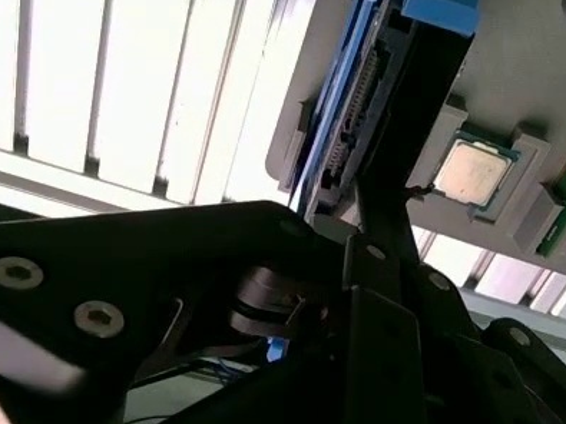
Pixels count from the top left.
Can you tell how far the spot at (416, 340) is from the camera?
0.091 m
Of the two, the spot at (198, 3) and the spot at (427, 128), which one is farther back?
the spot at (198, 3)
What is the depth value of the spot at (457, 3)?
0.119 m
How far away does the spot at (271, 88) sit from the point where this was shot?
0.301 m
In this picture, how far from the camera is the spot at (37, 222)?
0.090 m
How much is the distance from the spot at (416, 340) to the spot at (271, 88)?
0.228 m
